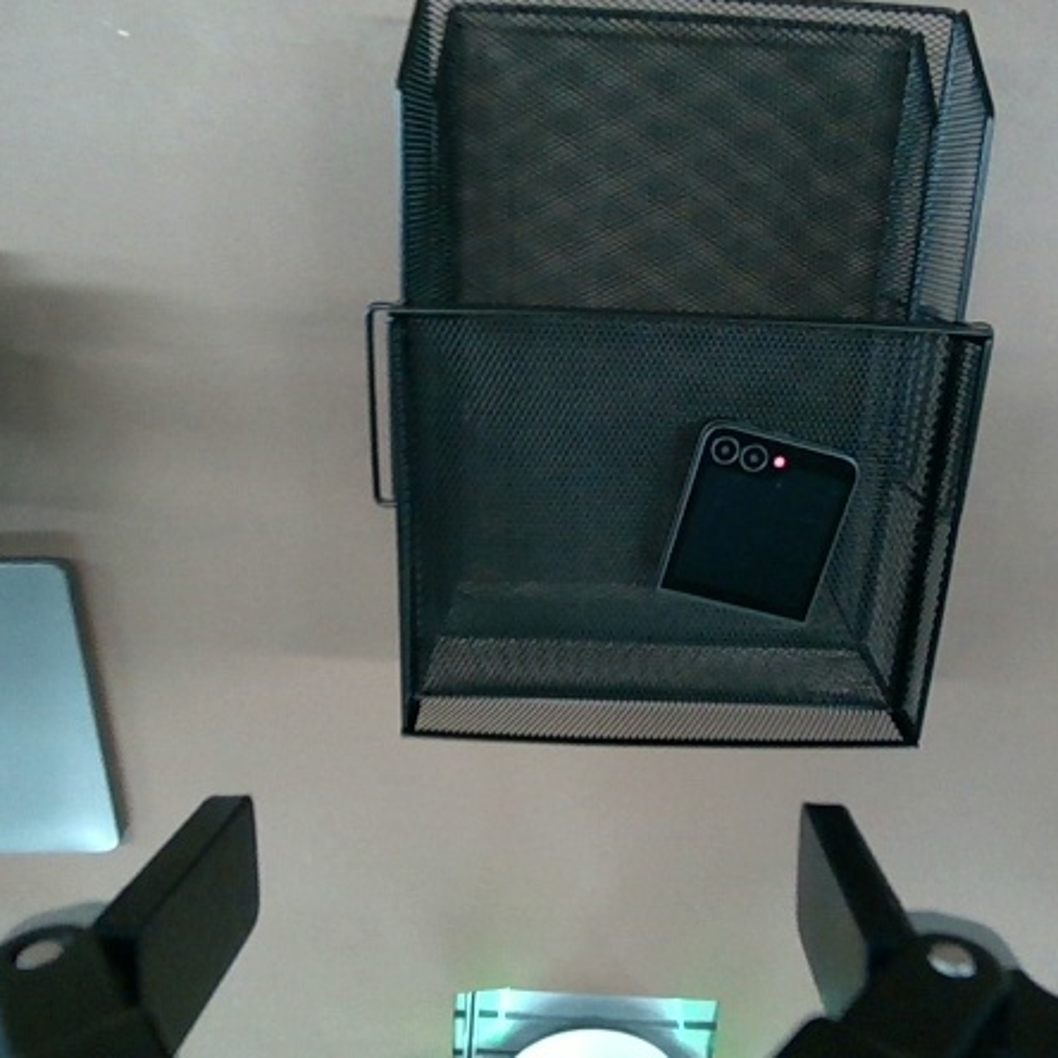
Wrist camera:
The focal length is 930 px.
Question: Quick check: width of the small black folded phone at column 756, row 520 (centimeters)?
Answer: Approximately 7.1 cm.

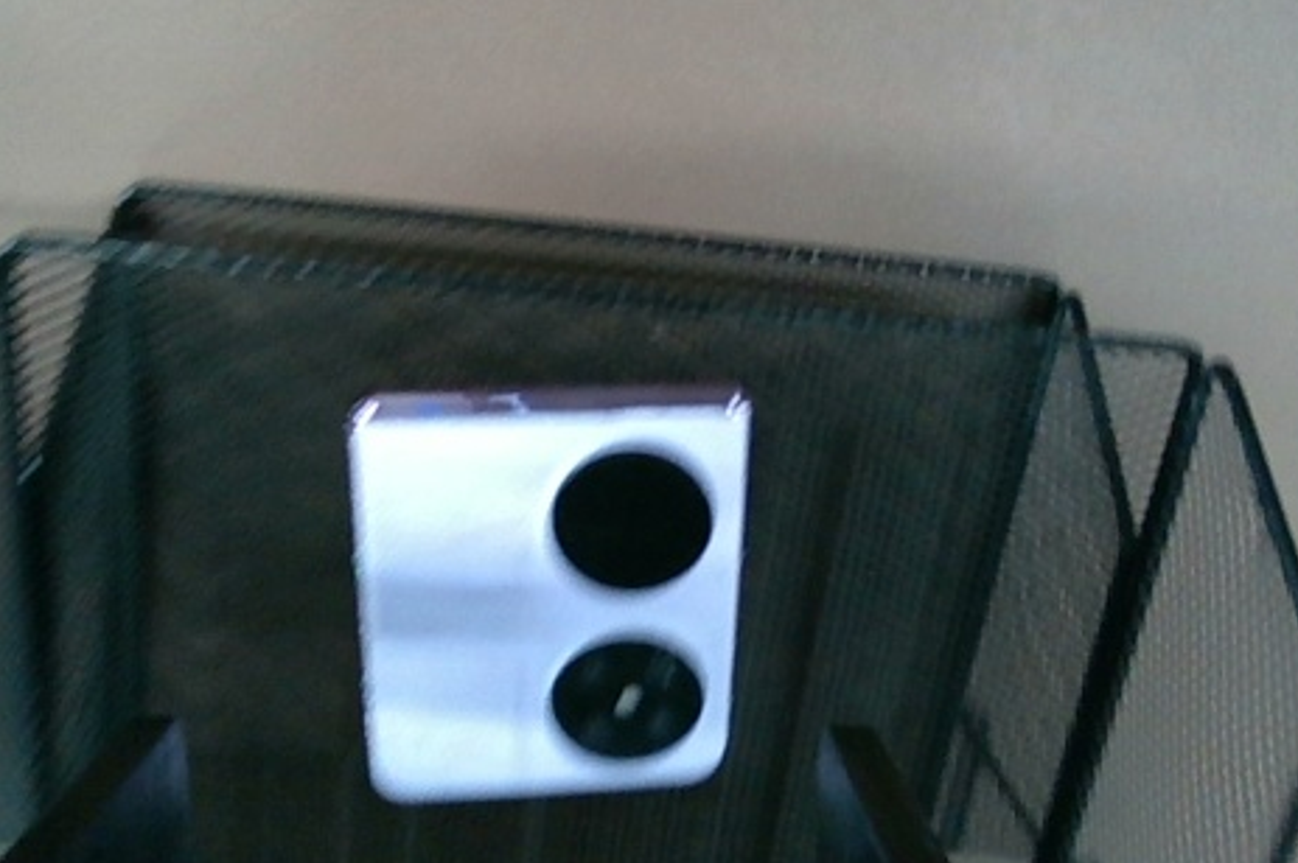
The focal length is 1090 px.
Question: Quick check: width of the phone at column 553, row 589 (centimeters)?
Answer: Approximately 7.4 cm.

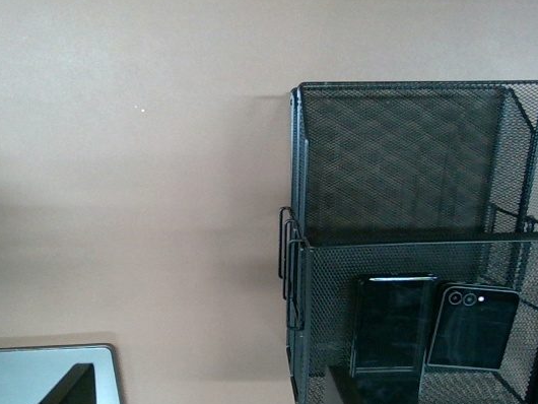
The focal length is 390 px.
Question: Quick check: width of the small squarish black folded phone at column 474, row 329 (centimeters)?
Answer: Approximately 7.1 cm.

